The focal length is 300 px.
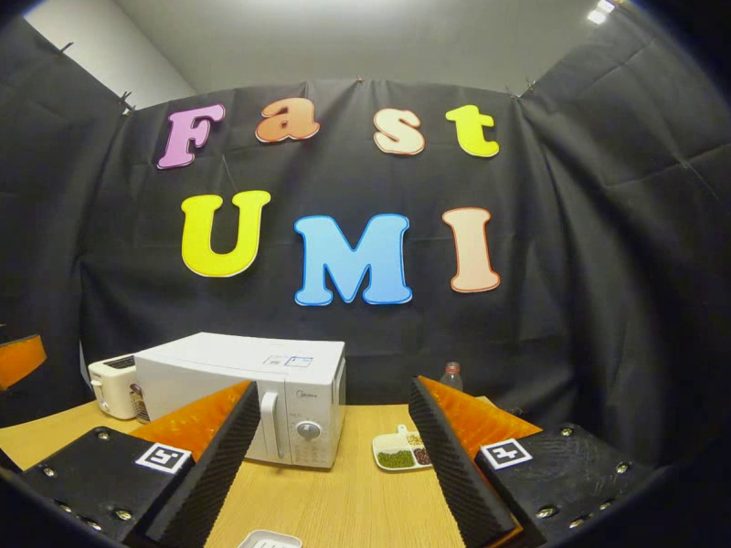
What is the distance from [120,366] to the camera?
1.725 feet

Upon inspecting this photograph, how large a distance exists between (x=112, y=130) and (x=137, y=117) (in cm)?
14.5

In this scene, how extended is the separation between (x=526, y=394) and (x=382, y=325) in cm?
58.3

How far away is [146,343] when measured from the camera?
31.82 inches

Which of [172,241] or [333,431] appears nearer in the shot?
[333,431]

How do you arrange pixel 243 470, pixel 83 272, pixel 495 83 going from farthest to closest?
1. pixel 495 83
2. pixel 83 272
3. pixel 243 470

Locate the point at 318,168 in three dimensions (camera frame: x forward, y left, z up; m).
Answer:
(0.891, 0.148, 0.391)

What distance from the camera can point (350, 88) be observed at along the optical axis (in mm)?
934

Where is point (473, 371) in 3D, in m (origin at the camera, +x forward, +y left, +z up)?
(0.837, -0.348, -0.348)

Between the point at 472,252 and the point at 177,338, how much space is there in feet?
3.36

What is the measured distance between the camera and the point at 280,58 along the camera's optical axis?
1674mm

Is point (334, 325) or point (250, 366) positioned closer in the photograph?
point (250, 366)

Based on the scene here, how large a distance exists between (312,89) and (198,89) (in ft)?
6.43

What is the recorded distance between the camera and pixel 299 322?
0.86m

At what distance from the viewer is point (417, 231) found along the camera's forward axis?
88.5 centimetres

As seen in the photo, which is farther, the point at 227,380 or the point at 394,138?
the point at 394,138

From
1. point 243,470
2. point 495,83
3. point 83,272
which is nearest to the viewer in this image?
point 243,470

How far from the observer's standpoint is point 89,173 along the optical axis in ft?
2.44

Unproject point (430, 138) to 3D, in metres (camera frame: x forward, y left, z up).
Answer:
(0.923, -0.247, 0.540)

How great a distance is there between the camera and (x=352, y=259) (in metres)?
0.87

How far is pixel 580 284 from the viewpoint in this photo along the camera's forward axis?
76.1 centimetres

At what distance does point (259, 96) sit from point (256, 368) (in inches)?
44.00

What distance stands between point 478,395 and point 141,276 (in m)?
1.24
